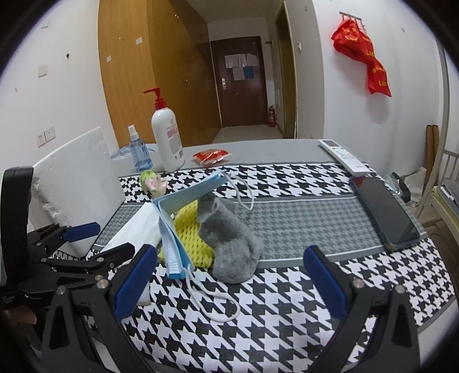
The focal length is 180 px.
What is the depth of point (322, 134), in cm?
114.0
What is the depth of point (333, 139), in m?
1.125
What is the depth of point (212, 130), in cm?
293.9
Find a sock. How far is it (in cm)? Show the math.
Location: (233, 243)
Edge pixels: (206, 244), (250, 229)
Size in pixels = √((250 − 206)² + (244 − 229)²) = 46 px
True size ≈ 4.6 cm
Distance from the camera = focal length × true size ÷ size in pixels = 180 × 4.6 ÷ 46 = 18.0 cm
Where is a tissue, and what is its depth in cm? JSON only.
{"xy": [137, 229], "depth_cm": 21.5}
